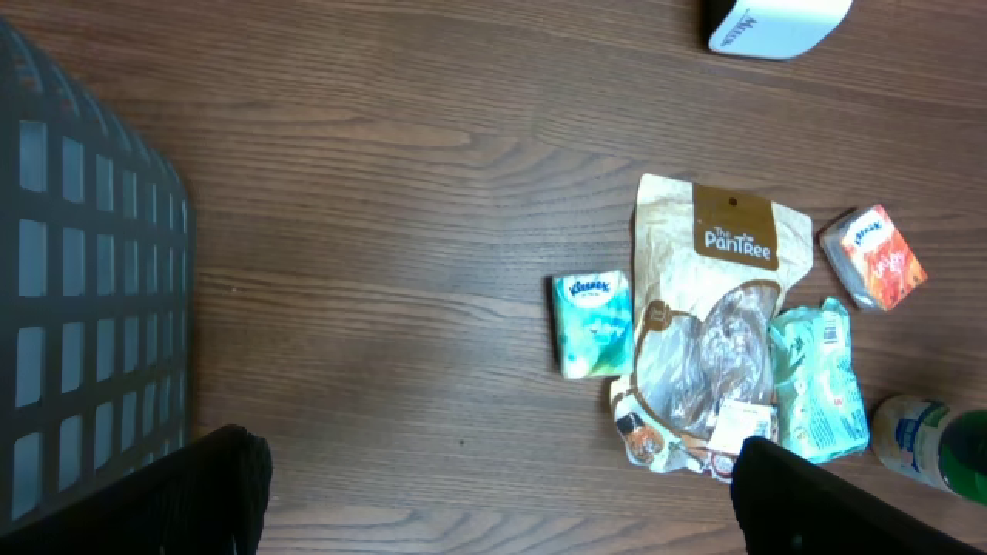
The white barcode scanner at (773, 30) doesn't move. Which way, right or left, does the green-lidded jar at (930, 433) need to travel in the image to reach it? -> Left
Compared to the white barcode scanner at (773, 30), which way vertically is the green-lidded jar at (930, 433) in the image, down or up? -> Down
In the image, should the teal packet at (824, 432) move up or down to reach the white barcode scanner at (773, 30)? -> Up
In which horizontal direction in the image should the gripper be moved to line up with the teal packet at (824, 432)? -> Right
